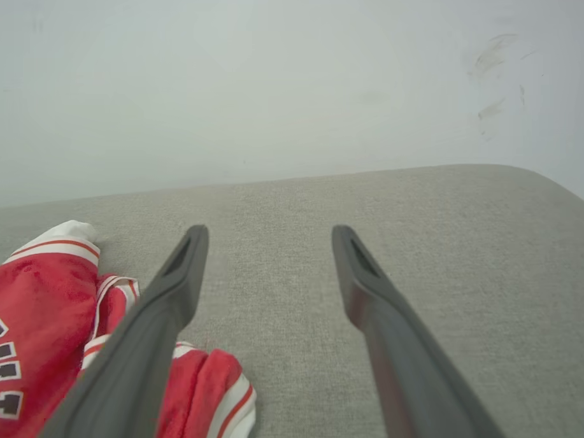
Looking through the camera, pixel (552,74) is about 53.6 cm away.
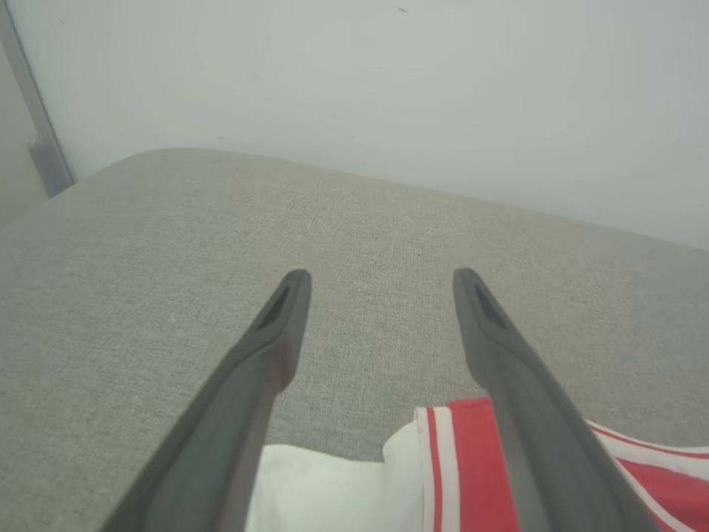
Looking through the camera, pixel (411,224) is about 34.8 cm away.
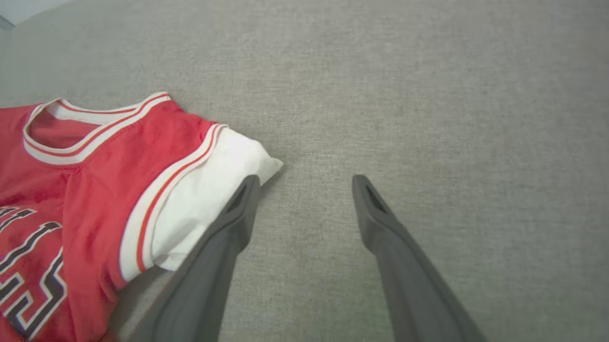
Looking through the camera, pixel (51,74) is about 28.0 cm away.
